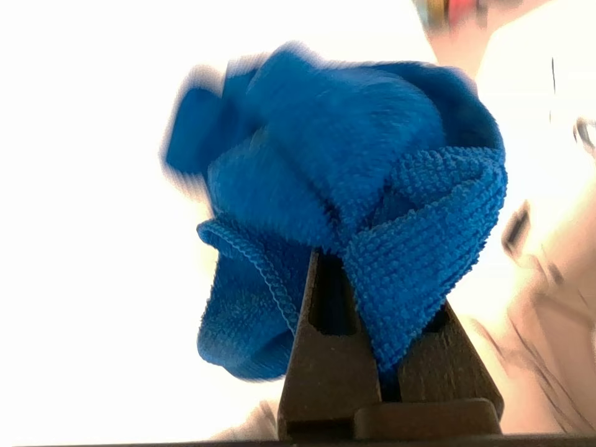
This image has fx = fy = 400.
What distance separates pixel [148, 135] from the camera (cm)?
About 22.4 centimetres.
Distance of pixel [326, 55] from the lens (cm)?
About 23.2 centimetres.
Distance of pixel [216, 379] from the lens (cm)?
About 25.9 centimetres.
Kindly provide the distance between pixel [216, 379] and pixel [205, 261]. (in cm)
About 7.9 centimetres.
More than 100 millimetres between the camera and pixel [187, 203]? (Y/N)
Y.
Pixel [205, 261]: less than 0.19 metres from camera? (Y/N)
N.
